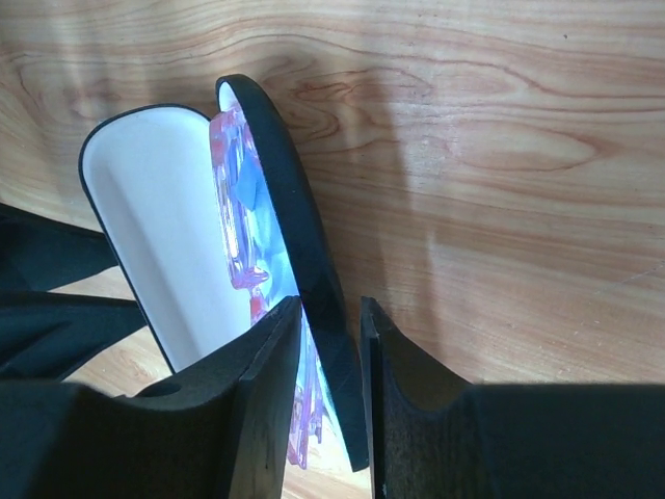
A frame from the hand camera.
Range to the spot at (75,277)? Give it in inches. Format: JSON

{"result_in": 9.8}

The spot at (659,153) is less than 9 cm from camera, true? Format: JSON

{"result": false}

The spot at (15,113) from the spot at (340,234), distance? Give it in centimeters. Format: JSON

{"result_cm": 23.6}

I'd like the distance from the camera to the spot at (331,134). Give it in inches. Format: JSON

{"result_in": 6.6}

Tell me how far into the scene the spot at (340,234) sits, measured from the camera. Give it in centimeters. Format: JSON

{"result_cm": 18.5}

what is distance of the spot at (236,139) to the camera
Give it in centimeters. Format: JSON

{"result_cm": 14.5}

